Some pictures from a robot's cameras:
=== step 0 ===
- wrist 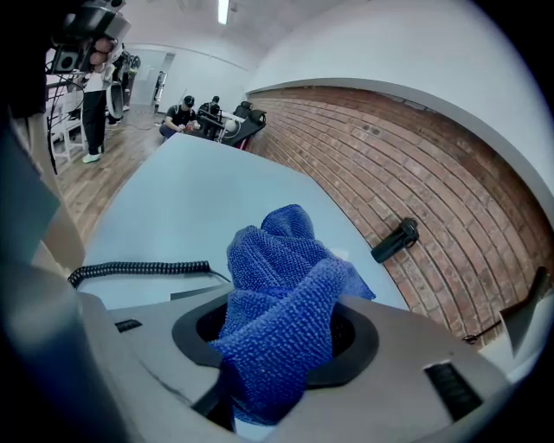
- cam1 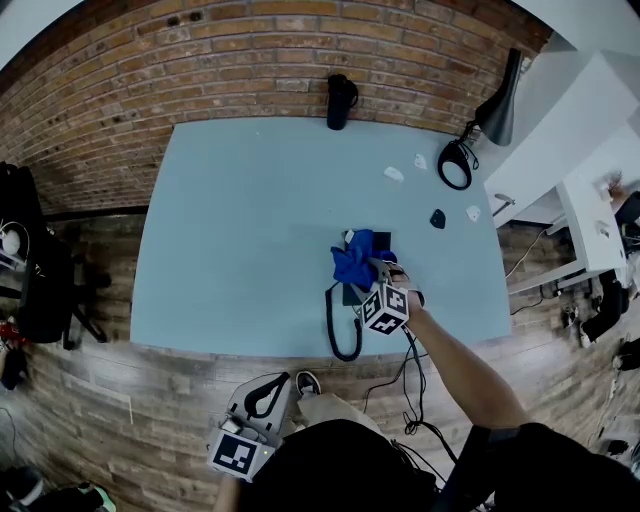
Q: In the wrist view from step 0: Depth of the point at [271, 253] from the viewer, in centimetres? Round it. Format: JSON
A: {"estimate_cm": 8}
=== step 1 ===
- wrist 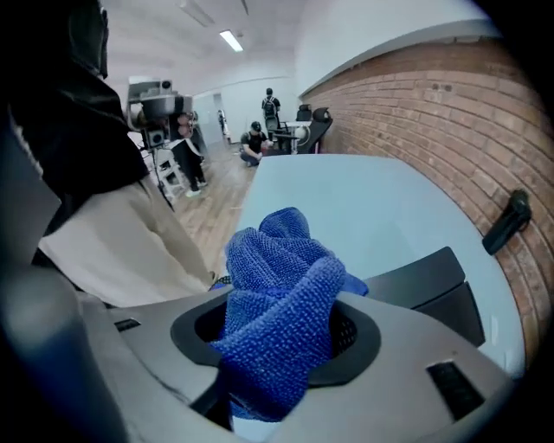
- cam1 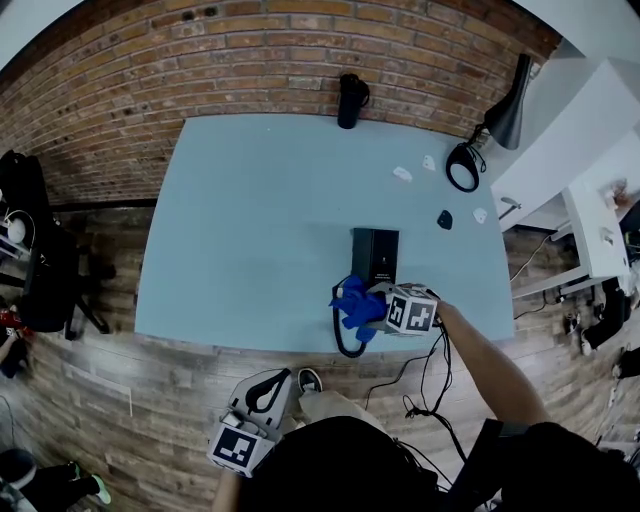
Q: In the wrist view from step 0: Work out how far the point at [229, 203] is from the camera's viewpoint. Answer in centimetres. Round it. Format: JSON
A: {"estimate_cm": 27}
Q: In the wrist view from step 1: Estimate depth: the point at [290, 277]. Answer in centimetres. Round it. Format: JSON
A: {"estimate_cm": 8}
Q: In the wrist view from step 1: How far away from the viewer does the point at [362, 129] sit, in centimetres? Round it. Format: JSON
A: {"estimate_cm": 87}
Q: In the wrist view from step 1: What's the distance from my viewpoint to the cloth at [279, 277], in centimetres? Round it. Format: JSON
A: {"estimate_cm": 8}
